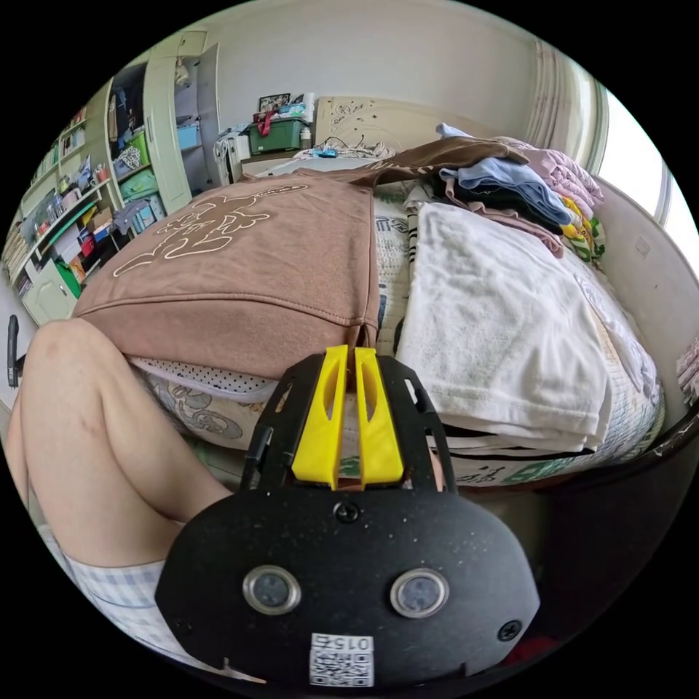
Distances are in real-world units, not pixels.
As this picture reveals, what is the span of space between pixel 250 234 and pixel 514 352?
36.2 cm

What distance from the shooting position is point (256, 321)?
0.172m

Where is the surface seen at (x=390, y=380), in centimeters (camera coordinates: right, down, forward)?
(2.0, 1.2, 9.3)

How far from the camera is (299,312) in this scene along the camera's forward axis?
0.177m

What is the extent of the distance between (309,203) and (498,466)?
1.752ft

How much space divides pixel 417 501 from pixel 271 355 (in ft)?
0.491

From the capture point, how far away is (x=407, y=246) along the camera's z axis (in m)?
0.287

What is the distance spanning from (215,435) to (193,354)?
149 millimetres

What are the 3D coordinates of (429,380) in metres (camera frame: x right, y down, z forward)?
(0.063, 0.021, 0.152)

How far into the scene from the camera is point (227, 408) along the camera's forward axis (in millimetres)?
198

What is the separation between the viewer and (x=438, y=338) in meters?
0.167

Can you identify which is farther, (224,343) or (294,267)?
(294,267)

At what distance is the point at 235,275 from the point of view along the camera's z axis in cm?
19.7

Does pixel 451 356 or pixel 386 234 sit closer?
pixel 451 356

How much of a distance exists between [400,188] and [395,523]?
0.773 m

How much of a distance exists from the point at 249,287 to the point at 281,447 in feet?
0.576

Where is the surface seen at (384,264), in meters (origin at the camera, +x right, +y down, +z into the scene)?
(0.049, -0.122, 0.262)

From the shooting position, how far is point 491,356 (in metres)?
0.149

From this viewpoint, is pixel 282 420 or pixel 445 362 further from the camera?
pixel 445 362

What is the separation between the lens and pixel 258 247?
0.235 m

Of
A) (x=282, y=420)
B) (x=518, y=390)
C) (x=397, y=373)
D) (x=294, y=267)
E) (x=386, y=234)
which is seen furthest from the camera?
(x=386, y=234)

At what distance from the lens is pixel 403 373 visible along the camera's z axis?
98 millimetres

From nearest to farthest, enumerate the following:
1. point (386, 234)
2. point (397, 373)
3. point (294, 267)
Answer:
1. point (397, 373)
2. point (294, 267)
3. point (386, 234)
